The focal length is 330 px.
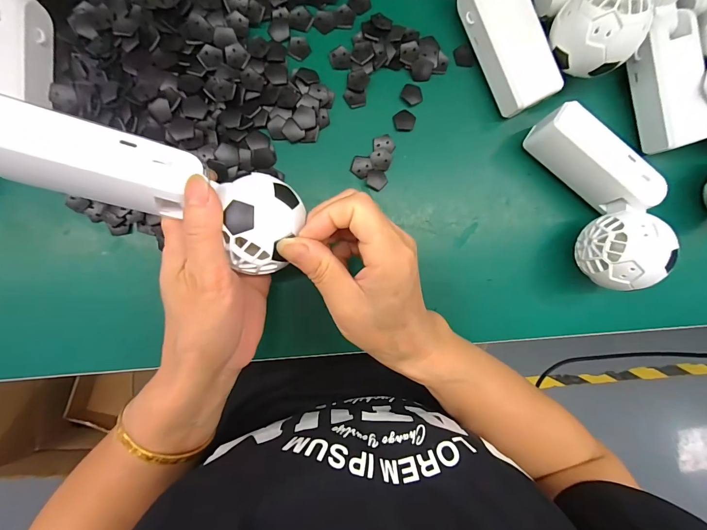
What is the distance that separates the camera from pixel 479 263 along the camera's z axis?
0.29 metres

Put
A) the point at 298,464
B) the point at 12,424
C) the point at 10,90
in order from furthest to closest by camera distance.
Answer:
the point at 12,424 → the point at 10,90 → the point at 298,464

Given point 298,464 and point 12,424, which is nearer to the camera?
point 298,464

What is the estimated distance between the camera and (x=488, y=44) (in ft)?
0.86

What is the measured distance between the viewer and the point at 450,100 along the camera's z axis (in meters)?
0.29

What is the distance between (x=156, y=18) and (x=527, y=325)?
0.40 meters

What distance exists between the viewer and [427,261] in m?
0.29

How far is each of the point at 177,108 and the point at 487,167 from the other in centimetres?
25.9

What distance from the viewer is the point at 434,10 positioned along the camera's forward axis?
0.927 ft

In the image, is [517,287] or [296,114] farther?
[517,287]

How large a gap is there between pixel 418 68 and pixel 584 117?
13.6 cm

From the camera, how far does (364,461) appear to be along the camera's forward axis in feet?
0.61

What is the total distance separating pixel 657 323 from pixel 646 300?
0.03 metres

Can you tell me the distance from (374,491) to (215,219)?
0.17 meters

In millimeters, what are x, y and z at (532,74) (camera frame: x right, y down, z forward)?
(143, -152, 262)

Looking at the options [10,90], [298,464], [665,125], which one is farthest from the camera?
[665,125]

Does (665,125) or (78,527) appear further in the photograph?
(665,125)

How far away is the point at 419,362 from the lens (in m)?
0.21

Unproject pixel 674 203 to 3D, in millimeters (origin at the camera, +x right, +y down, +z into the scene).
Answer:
(322, -62, 330)

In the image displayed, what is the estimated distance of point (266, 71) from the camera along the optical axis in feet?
0.89

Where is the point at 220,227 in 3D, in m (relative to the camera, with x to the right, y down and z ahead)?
(-0.073, -0.021, 0.182)

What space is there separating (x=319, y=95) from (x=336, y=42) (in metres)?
0.05

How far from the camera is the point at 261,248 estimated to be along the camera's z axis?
0.19 meters
